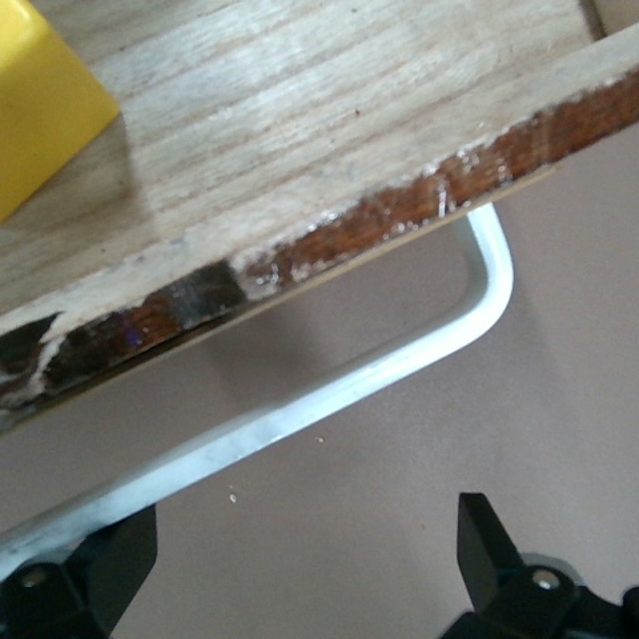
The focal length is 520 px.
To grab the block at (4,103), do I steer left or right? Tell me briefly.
Should be left.
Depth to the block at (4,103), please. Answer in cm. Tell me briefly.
Roughly 11.7 centimeters from the viewpoint.
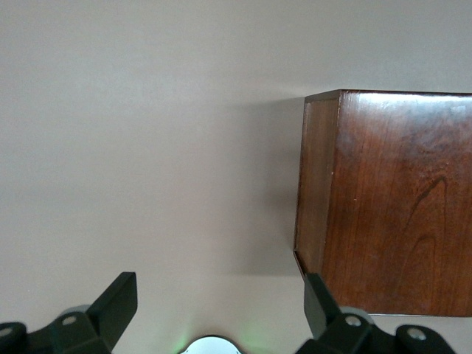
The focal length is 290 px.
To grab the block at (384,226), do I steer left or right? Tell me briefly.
Should be right.
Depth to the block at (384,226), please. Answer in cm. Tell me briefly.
Roughly 42.0 centimeters from the viewpoint.
